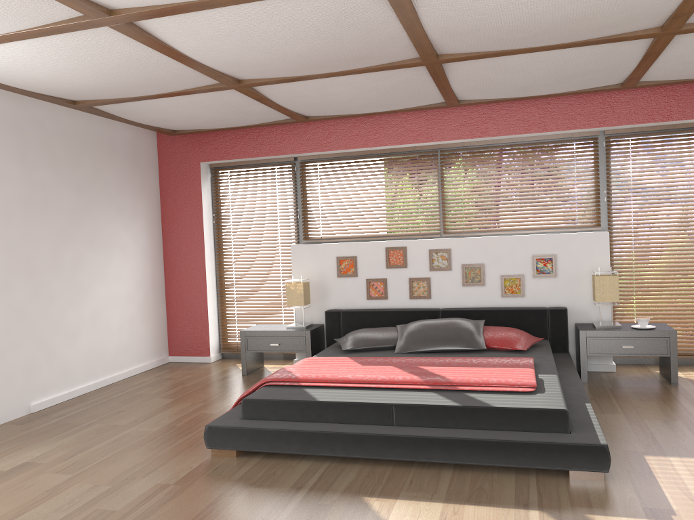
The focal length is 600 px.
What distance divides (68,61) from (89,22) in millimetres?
612

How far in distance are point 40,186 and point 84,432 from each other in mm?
2022

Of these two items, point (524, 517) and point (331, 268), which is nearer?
point (524, 517)

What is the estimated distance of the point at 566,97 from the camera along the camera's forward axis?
5.25 meters

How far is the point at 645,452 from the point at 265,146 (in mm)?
4302

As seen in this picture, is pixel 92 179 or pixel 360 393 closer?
pixel 360 393

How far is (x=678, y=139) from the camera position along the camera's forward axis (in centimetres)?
520

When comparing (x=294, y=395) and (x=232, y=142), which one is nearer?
(x=294, y=395)

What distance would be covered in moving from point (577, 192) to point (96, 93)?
13.5 ft

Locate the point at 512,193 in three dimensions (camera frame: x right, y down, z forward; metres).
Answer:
(1.55, -0.63, 5.64)

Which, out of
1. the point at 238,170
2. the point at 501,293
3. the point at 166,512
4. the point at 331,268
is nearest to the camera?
the point at 166,512

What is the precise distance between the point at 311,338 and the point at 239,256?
146 centimetres

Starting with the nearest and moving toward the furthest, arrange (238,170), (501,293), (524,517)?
(524,517), (501,293), (238,170)

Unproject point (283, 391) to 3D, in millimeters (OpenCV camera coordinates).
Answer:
(-393, 814, 3732)

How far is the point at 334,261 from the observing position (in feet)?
19.0

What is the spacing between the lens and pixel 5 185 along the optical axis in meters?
4.47

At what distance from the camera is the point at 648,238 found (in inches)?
208

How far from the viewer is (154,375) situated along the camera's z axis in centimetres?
581

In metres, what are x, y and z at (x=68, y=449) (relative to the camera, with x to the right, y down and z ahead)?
(-1.74, 1.18, 3.74)

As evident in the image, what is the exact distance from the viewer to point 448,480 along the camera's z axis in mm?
3021

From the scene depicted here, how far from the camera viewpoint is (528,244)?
530cm

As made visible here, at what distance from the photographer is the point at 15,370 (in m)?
4.51

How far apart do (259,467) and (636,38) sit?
3.34 metres
